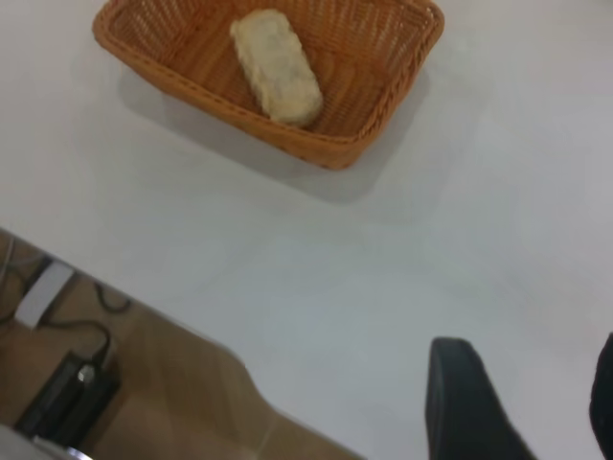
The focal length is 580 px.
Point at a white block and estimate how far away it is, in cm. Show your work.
Location: (44, 292)
Endpoints: (31, 285), (53, 300)
Apparent span = sqrt((53 - 31)**2 + (300 - 285)**2) = 27 px
Real span ~ 6.7 cm
Depth = focal length * real span / apparent span = 580 * 6.7 / 27 = 143.9 cm
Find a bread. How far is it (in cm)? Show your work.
Location: (276, 65)
Endpoints: (248, 81), (305, 56)
Apparent span = sqrt((305 - 248)**2 + (81 - 56)**2) = 62 px
Real span ~ 6.1 cm
Depth = focal length * real span / apparent span = 580 * 6.1 / 62 = 57.1 cm
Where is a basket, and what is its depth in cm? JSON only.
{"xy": [330, 153], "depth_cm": 50.2}
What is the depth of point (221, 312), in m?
0.523
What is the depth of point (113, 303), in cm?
146.9
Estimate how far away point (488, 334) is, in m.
0.518
